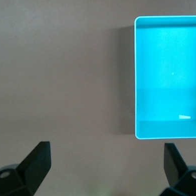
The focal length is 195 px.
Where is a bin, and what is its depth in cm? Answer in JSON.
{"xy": [183, 129], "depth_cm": 55.4}
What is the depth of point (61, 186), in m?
0.65
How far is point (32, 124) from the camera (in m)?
0.61
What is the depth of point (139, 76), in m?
0.59
